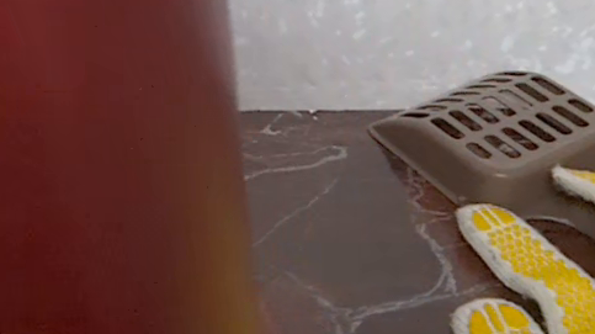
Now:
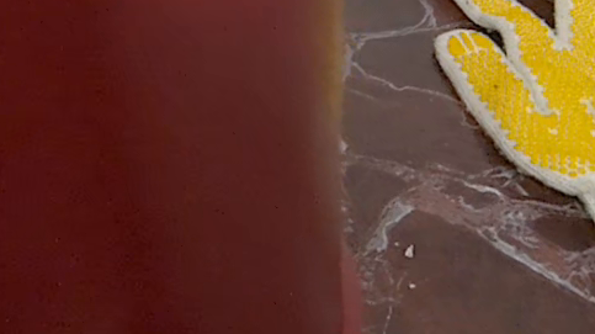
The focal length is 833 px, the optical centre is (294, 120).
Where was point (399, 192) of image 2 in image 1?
out of view
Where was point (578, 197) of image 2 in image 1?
out of view
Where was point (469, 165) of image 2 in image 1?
out of view
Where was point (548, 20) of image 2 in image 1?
out of view
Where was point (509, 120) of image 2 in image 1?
out of view
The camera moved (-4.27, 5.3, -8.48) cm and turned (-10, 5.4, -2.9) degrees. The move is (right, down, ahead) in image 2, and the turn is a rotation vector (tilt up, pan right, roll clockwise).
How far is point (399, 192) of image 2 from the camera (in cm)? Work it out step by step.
Match in image 1: out of view, so can't triangulate
Depth by eye ≈ 34.6 cm
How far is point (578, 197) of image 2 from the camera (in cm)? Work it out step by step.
Match in image 1: out of view, so can't triangulate
Depth by eye ≈ 34.1 cm
